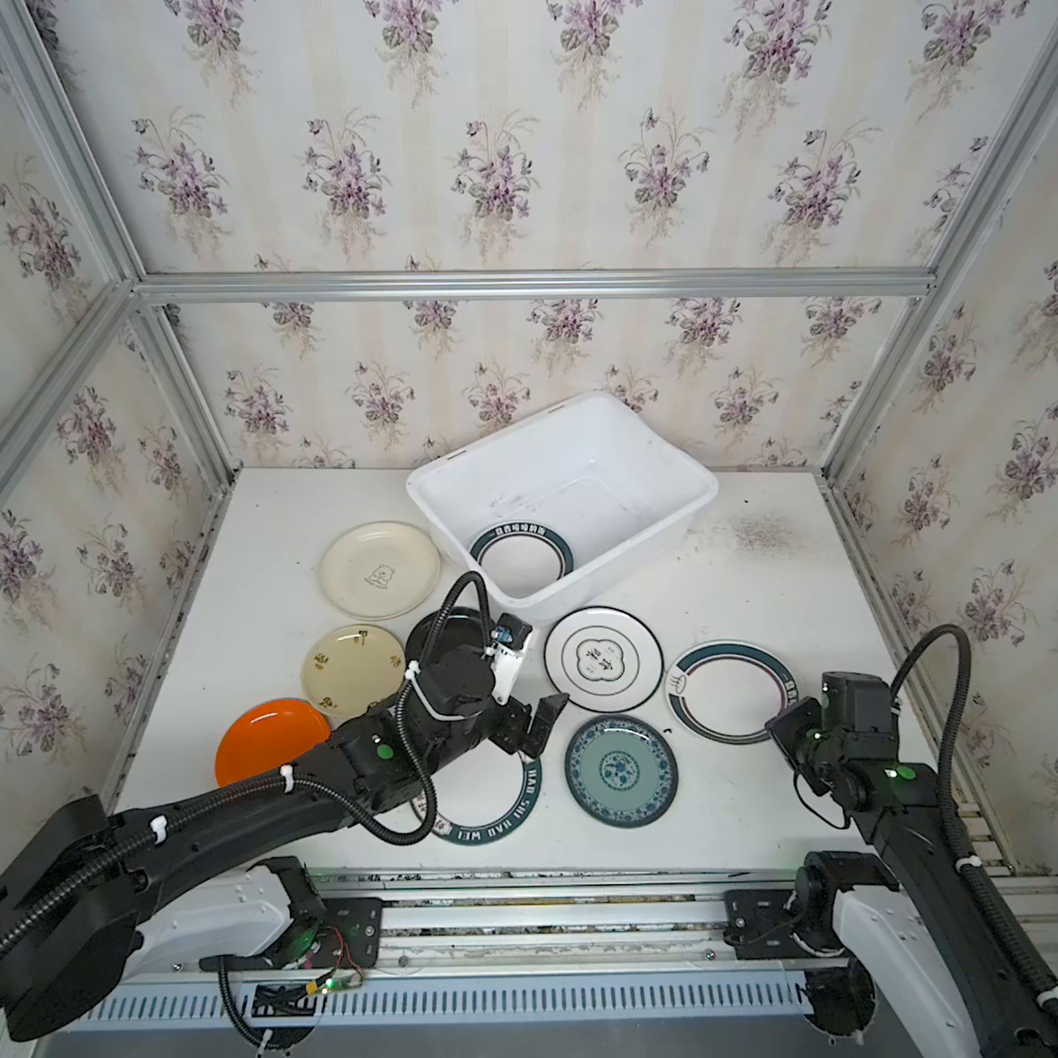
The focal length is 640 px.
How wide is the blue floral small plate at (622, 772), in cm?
14.2
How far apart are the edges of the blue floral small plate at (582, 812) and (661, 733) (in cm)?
15.3
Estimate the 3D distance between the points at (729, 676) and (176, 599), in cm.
91.3
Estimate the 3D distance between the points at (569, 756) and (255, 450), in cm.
82.2
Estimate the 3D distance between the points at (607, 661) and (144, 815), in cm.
66.0
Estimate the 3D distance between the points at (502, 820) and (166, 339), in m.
0.885
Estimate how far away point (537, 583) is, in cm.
89.1
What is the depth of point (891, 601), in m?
1.119
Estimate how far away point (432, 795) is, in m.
0.574
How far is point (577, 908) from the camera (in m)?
0.769
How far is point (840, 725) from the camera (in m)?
0.667
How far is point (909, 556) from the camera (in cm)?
109.1
